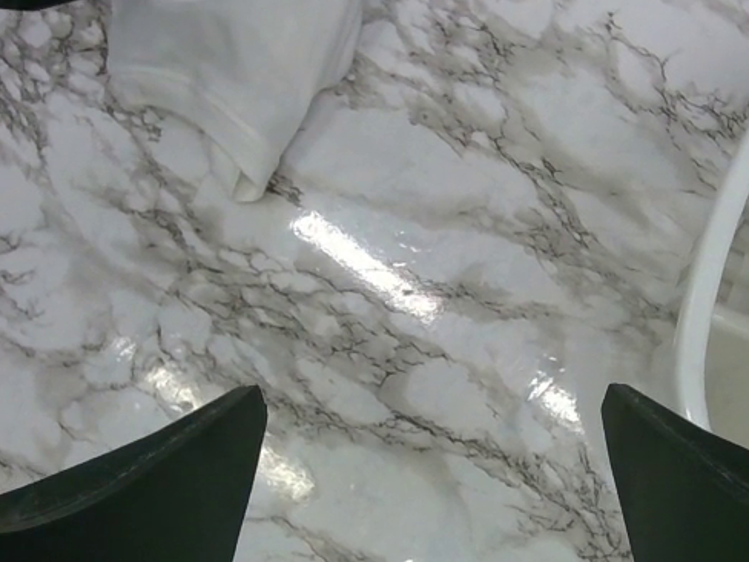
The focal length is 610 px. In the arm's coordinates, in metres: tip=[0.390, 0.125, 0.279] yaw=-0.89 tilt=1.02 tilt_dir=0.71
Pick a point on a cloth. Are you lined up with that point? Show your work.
Cloth: at (238, 33)
Spot straight below the gripper: (466, 405)
Error right in the picture ≈ -0.139 m
Error up in the picture ≈ 0.234 m
Picture right, in the arm's axes = (cos(yaw), sin(yaw)) = (cos(-0.89), sin(-0.89)) = (0.629, -0.777)
Picture up, in the arm's axes = (-sin(yaw), cos(yaw)) = (0.777, 0.629)
Move = error right * picture right + error up * picture up = -0.139 * (0.629, -0.777) + 0.234 * (0.777, 0.629) = (0.094, 0.255) m
New position = tip + move = (0.390, 0.125) + (0.094, 0.255) = (0.484, 0.380) m
Length of the move = sqrt(0.094^2 + 0.255^2) = 0.272 m
Lined up (within 0.02 m)? 0.272 >= 0.02, so no
